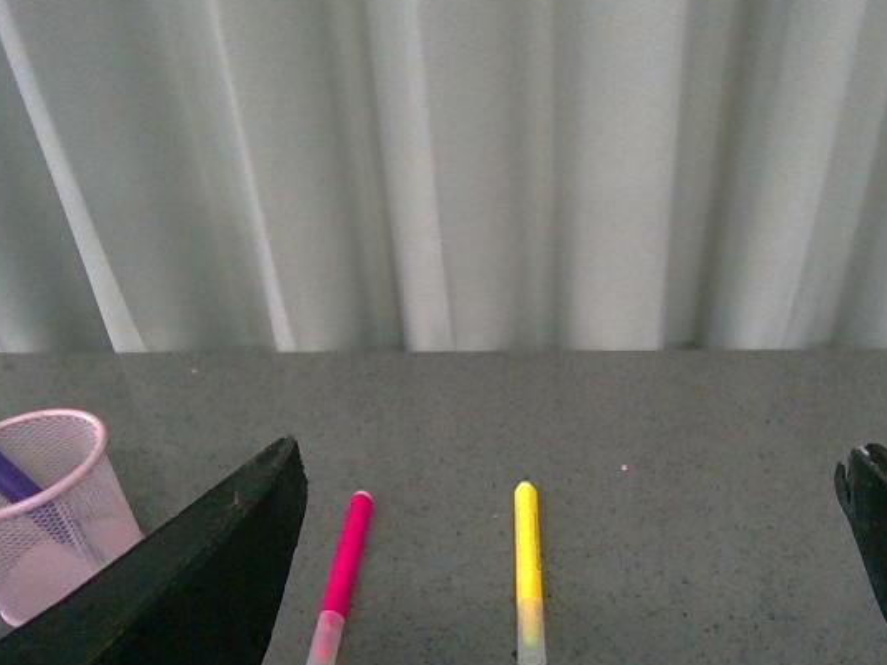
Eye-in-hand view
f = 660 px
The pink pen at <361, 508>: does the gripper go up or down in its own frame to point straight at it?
down
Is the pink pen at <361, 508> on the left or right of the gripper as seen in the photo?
left
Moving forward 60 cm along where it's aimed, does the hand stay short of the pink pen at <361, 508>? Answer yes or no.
no
